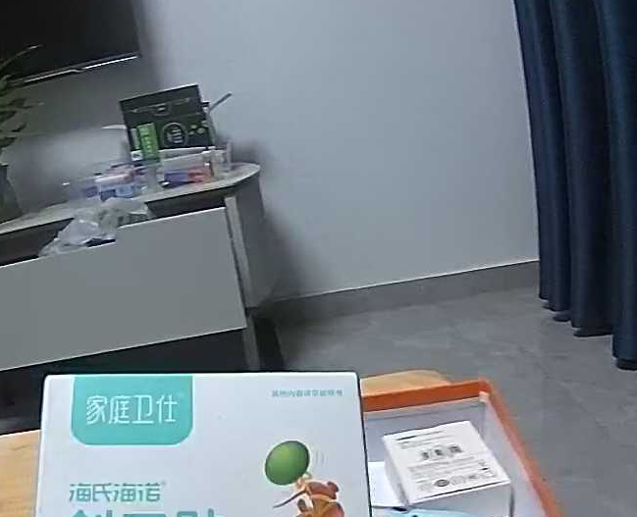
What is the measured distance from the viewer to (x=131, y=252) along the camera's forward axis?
4.288ft

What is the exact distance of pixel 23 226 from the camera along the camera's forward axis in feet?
4.510

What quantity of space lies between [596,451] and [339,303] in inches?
34.24

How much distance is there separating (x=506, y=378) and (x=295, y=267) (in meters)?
0.637

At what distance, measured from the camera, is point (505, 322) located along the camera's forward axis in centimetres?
170.5

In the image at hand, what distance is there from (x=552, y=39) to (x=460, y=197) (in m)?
0.492

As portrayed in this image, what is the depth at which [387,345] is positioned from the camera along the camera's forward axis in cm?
166.3

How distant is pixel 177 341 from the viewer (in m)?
1.503

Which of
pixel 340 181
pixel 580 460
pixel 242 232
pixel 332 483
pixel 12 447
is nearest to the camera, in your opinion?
pixel 332 483

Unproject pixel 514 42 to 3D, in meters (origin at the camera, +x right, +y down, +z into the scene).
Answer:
(0.511, -0.557, 1.768)

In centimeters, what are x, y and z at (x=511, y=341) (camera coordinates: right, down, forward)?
(44.1, 17.8, 160.6)

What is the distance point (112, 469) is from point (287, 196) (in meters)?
1.686

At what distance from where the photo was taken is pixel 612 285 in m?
1.514

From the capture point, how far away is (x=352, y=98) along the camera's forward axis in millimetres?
1757

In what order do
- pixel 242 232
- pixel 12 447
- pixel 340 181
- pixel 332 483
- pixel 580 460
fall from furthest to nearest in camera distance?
pixel 340 181, pixel 242 232, pixel 580 460, pixel 12 447, pixel 332 483

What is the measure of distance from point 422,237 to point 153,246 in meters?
0.796

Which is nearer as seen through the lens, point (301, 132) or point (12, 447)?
point (12, 447)

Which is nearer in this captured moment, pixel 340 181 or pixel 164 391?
pixel 164 391

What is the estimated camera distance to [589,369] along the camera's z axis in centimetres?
141.8

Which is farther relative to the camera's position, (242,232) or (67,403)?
(242,232)

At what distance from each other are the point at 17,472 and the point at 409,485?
0.298 meters

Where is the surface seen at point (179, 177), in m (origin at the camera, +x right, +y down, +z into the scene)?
(-0.288, -0.174, 1.507)

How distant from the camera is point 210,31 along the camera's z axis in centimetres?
167.3
